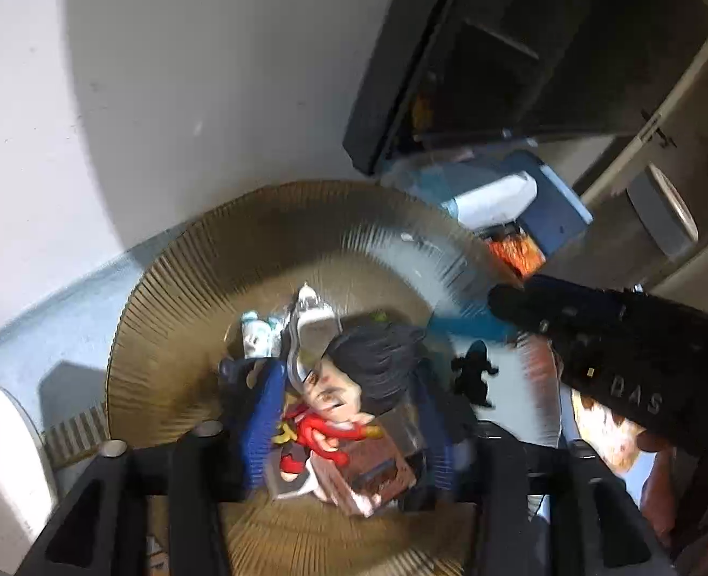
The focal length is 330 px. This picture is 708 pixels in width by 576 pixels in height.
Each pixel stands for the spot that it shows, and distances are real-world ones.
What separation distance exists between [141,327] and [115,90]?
0.396 ft

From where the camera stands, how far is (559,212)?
0.335m

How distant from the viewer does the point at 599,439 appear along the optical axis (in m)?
0.260

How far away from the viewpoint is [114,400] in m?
0.120

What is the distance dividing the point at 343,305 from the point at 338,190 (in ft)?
0.285

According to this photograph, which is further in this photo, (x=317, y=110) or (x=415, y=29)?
(x=317, y=110)

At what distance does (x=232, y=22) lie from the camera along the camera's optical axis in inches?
4.40

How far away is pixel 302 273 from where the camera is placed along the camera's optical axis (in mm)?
243

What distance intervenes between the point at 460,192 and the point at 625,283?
165 mm

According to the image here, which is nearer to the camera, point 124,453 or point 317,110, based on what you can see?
point 124,453

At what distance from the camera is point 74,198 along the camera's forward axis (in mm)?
132

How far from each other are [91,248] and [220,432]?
181 mm

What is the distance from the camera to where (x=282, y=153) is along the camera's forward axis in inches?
8.54

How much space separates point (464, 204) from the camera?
0.275 meters

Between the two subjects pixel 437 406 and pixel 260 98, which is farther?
pixel 260 98

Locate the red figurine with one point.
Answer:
[332,428]

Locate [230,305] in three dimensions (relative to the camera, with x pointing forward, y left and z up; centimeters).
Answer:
(21.2, 8.3, -1.2)

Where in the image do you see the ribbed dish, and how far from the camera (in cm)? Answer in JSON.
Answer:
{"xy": [176, 298], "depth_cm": 17.2}

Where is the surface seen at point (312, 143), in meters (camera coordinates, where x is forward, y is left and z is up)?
(0.226, 0.030, 0.105)
